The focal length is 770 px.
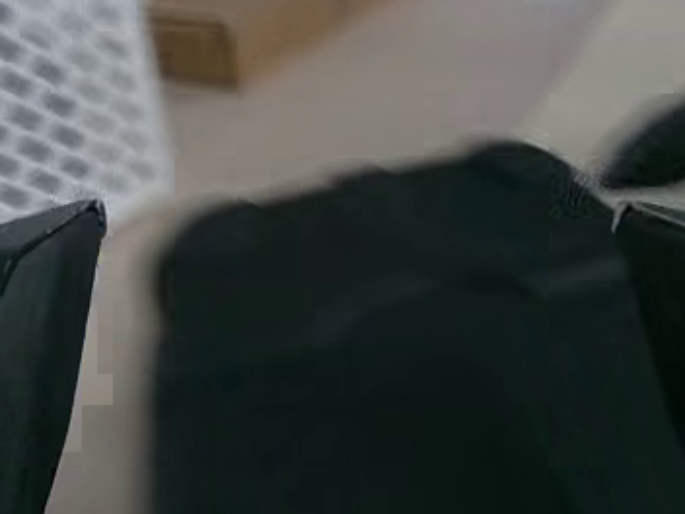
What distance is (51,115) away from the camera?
29.3cm

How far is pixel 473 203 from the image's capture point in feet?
1.091

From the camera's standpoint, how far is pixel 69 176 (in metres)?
0.305

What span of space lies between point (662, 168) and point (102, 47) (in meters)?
0.213

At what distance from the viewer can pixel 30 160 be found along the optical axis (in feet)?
0.956

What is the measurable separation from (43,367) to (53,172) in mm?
240

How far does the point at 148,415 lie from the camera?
0.820 ft

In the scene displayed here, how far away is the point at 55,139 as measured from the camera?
0.296 m

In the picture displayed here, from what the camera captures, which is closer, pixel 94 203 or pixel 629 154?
pixel 94 203

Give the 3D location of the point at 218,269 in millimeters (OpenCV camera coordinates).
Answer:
(-51, 5, 321)

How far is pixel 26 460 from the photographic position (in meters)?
0.074

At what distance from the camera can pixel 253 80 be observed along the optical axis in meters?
0.510

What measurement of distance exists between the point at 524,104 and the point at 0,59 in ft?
0.913

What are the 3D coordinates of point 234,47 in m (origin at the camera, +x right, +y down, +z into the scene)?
(-0.070, -0.136, 0.489)

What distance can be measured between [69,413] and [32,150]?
0.755 feet
